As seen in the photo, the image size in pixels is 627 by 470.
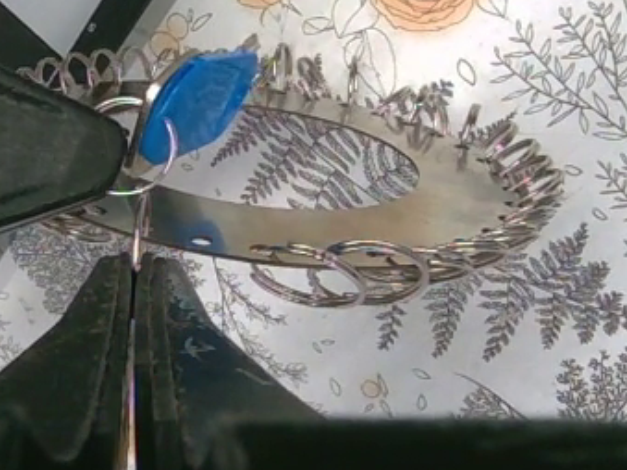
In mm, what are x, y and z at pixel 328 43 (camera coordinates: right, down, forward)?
(5, -67, 281)

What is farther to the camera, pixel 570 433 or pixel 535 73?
pixel 535 73

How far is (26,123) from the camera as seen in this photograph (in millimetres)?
126

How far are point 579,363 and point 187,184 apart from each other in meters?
0.155

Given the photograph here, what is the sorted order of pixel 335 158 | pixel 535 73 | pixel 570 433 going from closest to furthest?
pixel 570 433, pixel 535 73, pixel 335 158

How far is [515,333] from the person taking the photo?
11.94 inches

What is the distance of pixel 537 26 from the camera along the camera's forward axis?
0.863 feet

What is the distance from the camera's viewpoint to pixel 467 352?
31.1 centimetres

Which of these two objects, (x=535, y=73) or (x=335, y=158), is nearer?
(x=535, y=73)

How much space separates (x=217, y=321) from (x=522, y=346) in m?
0.117

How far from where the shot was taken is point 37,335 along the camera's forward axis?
0.368m

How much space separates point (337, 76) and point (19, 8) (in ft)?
0.403

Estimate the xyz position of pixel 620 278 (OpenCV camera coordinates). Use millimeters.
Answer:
(98, 13, 286)

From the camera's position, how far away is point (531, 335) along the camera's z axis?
0.302 meters

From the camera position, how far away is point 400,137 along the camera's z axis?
11.12 inches

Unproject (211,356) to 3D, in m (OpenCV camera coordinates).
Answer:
(-0.012, 0.014, 0.095)

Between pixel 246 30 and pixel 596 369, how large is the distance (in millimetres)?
169

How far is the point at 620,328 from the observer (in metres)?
0.292

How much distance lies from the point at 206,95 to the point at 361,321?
7.13 inches

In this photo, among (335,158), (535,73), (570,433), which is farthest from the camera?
(335,158)

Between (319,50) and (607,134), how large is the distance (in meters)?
0.096

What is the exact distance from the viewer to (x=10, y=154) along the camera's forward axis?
12.4 cm
